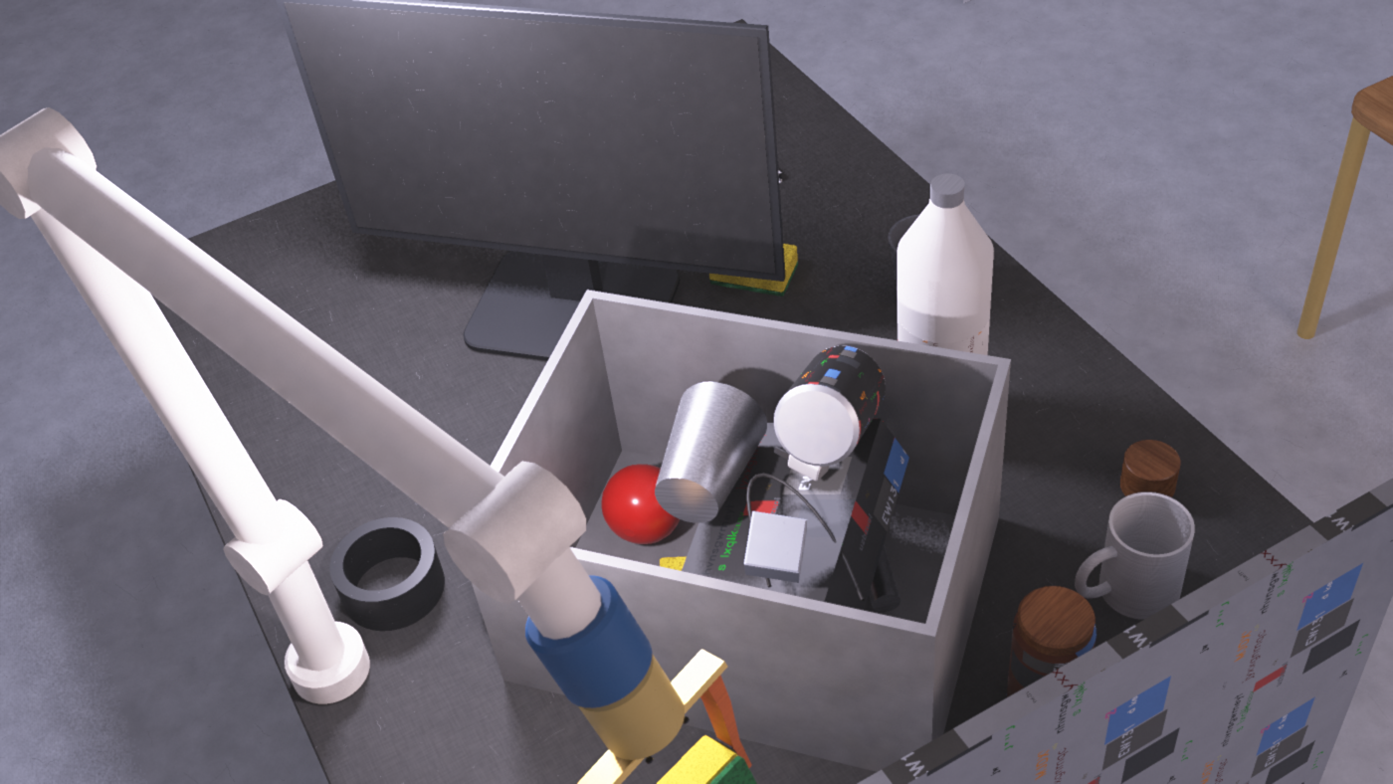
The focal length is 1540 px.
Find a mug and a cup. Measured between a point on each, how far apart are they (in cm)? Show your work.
Mug: at (1137, 572), depth ≈ 136.1 cm
Cup: at (707, 450), depth ≈ 134.5 cm
Offset across the image ≈ 39.5 cm
Depth offset = 136.1 - 134.5 = 1.6 cm
Total distance = sqrt(offset across the image^2 + depth offset^2) = sqrt(39.5^2 + 1.6^2) = 39.5 cm
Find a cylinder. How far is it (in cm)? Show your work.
Position in the image: (1150, 469)
Opposite edges: (1123, 467), (1178, 469)
Apparent size = sqrt((1178 - 1123)^2 + (469 - 467)^2) = 55 px
Real size ≈ 5.2 cm
Distance from the camera = focal length * real size / apparent size = 1540 * 5.2 / 55 = 145.6 cm
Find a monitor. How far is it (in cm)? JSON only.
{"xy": [548, 147], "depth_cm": 159.0}
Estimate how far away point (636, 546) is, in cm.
151.6
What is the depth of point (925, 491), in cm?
149.5
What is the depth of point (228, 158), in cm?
312.3
